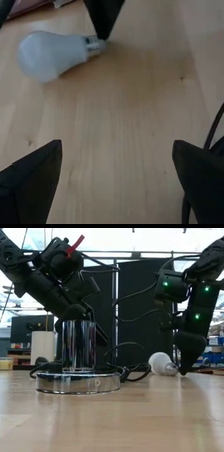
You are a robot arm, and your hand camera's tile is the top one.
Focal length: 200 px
Input: Would the lightbulb at (x=50, y=55) remain out ahead of the end effector after it moves 360mm forward?
Output: Nope.
Input: Is the lightbulb at (x=50, y=55) to your left, gripper-wise?
Output: Yep.
